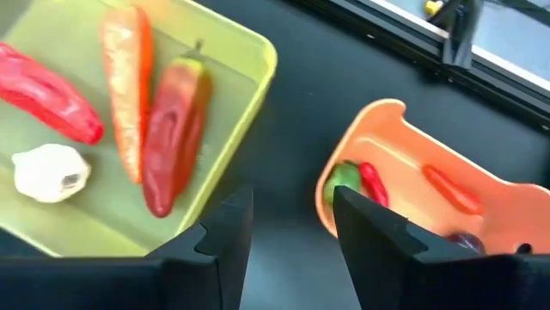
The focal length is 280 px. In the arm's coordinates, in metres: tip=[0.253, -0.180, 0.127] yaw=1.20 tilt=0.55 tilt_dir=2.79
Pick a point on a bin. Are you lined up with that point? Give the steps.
Bin: at (388, 112)
Where the gripper would land: (288, 204)
Error right in the image ~ 0.070 m
Error up in the image ~ 0.065 m
Image right, in the arm's axes = (cos(yaw), sin(yaw)) = (cos(1.20), sin(1.20)) = (0.362, 0.932)
Image up, in the arm's axes = (-sin(yaw), cos(yaw)) = (-0.932, 0.362)
Move = error right * image right + error up * image up = 0.070 * (0.362, 0.932) + 0.065 * (-0.932, 0.362) = (-0.035, 0.089) m
Goal = tip + move = (0.253, -0.180) + (-0.035, 0.089) = (0.218, -0.091) m
Length of the move = sqrt((-0.035)**2 + 0.089**2) = 0.096 m
Lined up (within 0.02 m)? 0.096 >= 0.02, so no
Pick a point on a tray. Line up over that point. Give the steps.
Tray: at (257, 59)
Where the gripper would land: (288, 204)
Error right in the image ~ -0.025 m
Error up in the image ~ 0.108 m
Image right, in the arm's axes = (cos(yaw), sin(yaw)) = (cos(1.20), sin(1.20)) = (0.362, 0.932)
Image up, in the arm's axes = (-sin(yaw), cos(yaw)) = (-0.932, 0.362)
Move = error right * image right + error up * image up = -0.025 * (0.362, 0.932) + 0.108 * (-0.932, 0.362) = (-0.110, 0.016) m
Goal = tip + move = (0.253, -0.180) + (-0.110, 0.016) = (0.143, -0.164) m
Length of the move = sqrt((-0.110)**2 + 0.016**2) = 0.111 m
Already lined up (within 0.02 m)? 0.111 >= 0.02, so no
